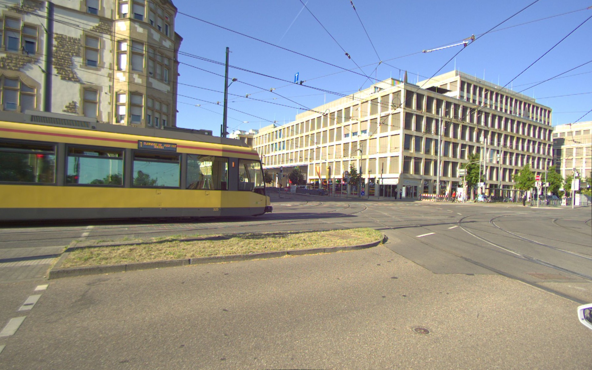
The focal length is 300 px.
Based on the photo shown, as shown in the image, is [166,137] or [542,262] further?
[166,137]

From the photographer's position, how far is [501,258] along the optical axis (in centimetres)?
665

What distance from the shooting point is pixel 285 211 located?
53.3 ft

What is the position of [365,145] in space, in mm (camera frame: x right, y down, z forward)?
(13374, -7897, 60464)

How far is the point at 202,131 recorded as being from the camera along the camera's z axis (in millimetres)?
11823

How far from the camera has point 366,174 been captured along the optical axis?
59916 mm

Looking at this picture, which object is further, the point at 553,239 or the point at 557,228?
the point at 557,228

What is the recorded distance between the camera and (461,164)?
173 ft

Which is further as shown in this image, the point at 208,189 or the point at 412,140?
the point at 412,140

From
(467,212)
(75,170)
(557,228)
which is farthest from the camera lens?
(467,212)

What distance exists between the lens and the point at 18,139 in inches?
348

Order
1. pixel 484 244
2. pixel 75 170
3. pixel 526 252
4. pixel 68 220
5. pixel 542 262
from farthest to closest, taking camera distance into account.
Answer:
pixel 68 220 > pixel 75 170 > pixel 484 244 > pixel 526 252 > pixel 542 262

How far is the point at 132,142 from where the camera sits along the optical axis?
1034 cm

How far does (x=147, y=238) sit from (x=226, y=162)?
7.58m

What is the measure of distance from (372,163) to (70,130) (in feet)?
177

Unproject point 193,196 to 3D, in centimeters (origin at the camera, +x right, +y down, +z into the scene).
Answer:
(-391, 33, 1133)

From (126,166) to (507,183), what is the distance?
83659 mm

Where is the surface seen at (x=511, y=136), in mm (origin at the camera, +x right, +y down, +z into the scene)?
(50725, -11589, 72220)

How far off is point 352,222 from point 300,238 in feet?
17.4

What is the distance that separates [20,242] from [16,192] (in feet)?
10.4

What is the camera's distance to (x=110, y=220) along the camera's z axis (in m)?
10.6

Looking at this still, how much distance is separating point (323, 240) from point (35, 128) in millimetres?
9089

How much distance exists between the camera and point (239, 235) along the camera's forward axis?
7.76 metres
